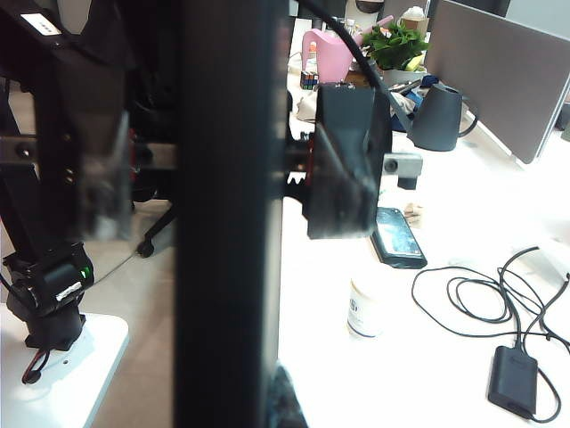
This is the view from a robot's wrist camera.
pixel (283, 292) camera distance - 651 millimeters
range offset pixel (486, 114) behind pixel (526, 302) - 710 millimeters
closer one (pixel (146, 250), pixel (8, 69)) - pixel (8, 69)
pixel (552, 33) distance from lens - 1068 millimeters
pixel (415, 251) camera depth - 737 millimeters
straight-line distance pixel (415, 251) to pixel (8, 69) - 642 millimeters
